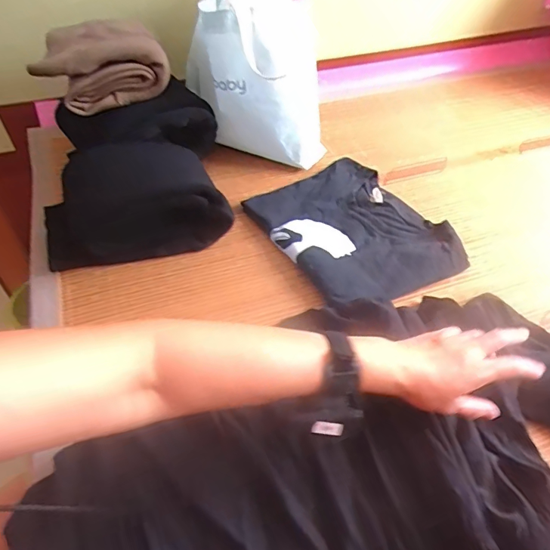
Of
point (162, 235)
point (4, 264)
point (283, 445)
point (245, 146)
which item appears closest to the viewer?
point (283, 445)

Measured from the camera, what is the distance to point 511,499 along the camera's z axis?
412 mm

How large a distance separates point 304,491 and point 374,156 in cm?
69.5

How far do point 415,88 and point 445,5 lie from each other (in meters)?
0.229

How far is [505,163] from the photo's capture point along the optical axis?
2.961ft

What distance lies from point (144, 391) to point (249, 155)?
659mm

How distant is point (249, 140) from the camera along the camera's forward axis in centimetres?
85.1

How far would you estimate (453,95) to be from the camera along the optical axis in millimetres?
1105

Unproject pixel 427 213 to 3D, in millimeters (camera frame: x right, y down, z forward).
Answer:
(271, -110, 772)

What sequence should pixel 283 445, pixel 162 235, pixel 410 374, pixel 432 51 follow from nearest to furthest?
pixel 410 374 < pixel 283 445 < pixel 162 235 < pixel 432 51

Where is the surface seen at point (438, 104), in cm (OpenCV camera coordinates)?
(40.5, -42.2, 107.4)

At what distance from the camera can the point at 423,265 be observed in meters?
0.651

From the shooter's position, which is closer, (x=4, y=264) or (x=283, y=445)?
(x=283, y=445)

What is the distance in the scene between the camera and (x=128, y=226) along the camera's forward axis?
0.610 m

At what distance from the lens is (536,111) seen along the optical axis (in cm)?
105.8

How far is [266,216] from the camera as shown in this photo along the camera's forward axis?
760mm

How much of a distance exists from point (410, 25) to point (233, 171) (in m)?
0.686

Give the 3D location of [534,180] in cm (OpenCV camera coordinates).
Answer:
(50.8, -18.6, 84.8)

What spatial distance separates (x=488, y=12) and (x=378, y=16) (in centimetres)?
36.4

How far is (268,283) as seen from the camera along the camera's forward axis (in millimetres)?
650

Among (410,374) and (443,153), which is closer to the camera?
(410,374)

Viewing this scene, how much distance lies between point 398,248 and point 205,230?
29.9 cm
